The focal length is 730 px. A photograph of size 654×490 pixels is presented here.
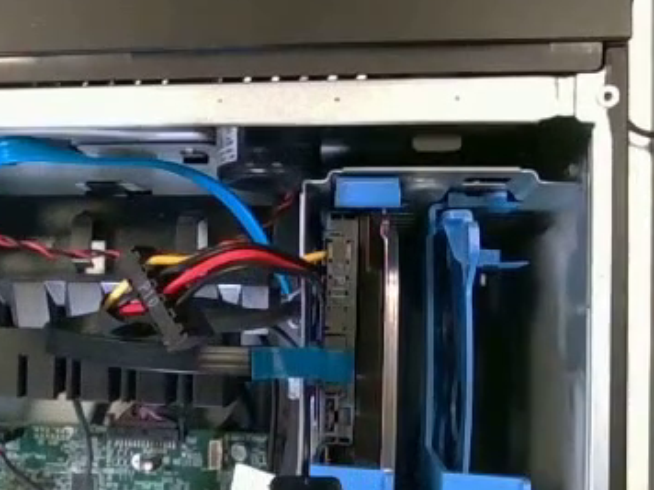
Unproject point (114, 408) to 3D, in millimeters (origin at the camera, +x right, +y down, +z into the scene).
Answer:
(-98, 75, 321)

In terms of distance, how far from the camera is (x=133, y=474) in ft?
1.043

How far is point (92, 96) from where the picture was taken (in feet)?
0.588

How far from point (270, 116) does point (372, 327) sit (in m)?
0.060

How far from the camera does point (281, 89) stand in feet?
0.582

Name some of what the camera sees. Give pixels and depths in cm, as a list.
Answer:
- disk [360,349]: 18.9 cm

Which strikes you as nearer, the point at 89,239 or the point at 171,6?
the point at 171,6

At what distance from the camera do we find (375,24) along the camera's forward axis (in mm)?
177

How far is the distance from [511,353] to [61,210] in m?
0.158

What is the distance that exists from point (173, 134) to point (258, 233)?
54 mm

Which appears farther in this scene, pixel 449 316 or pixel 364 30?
pixel 449 316

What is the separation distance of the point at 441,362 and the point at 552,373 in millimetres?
38

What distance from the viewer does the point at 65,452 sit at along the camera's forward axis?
0.320 metres

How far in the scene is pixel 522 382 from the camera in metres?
0.226

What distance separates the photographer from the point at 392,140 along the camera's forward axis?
18.8 cm

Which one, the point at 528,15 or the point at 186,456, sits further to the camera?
the point at 186,456

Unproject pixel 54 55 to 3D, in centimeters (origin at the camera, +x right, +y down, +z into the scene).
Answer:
(-6.9, -4.8, 18.0)

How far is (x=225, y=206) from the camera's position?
24.0 cm
